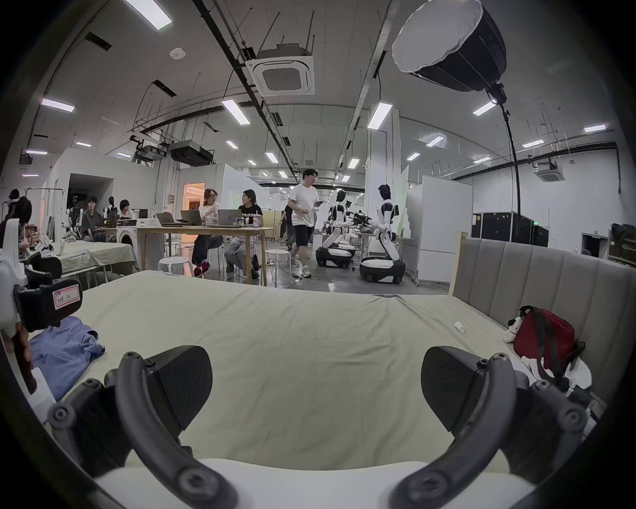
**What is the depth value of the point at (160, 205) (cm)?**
540.7

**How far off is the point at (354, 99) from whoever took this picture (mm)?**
4332

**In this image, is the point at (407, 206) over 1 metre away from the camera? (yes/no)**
Yes

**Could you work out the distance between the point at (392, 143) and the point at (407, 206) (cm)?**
318.1

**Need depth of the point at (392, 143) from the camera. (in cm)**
506.7

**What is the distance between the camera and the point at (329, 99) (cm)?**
453.8

